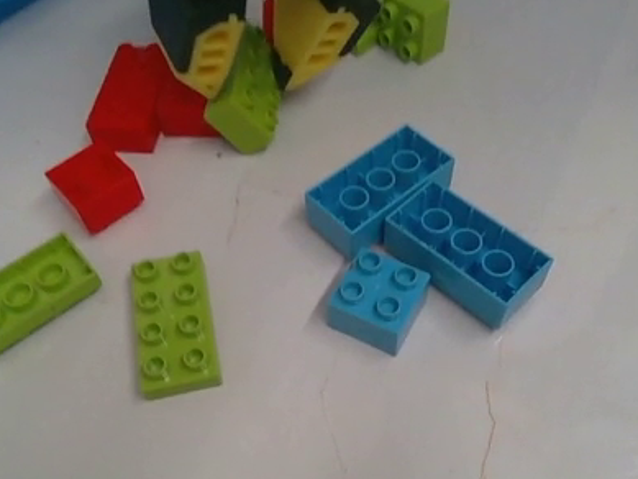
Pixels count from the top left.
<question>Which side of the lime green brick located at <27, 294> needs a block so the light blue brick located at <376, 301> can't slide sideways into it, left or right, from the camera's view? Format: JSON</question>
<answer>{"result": "right"}</answer>
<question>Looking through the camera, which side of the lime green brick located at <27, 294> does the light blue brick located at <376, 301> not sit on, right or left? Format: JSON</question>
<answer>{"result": "left"}</answer>
